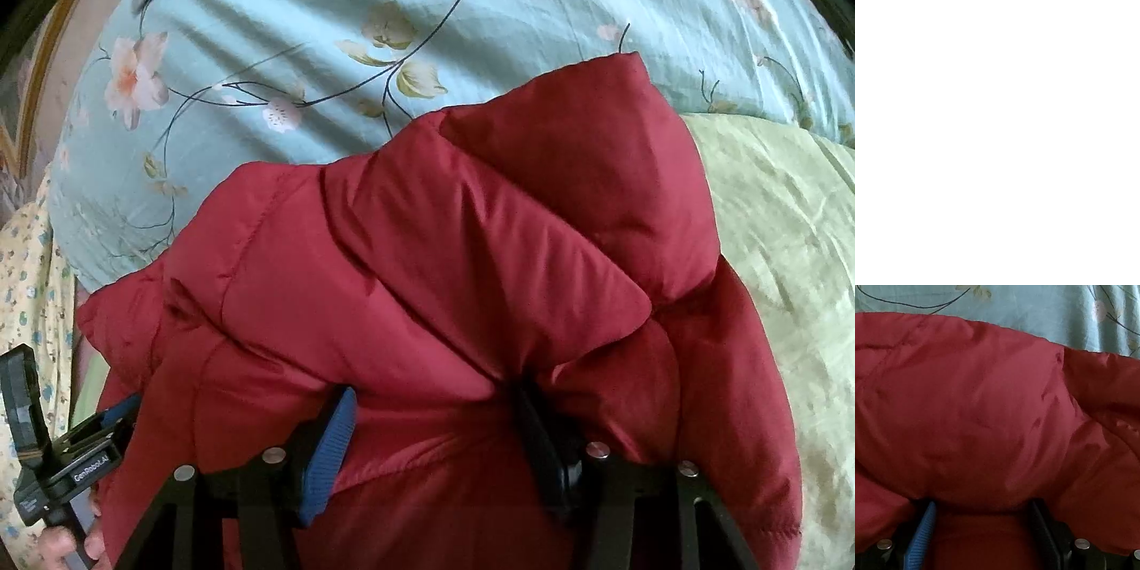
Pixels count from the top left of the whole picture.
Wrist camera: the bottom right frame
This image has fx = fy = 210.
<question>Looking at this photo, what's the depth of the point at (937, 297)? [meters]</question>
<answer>Around 0.137 meters.</answer>
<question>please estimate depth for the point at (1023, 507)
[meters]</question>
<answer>Around 0.112 meters.</answer>
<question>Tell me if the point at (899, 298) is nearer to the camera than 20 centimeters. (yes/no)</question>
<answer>Yes.</answer>
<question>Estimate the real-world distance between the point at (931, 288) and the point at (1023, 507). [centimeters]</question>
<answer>Around 16.3 centimeters.</answer>
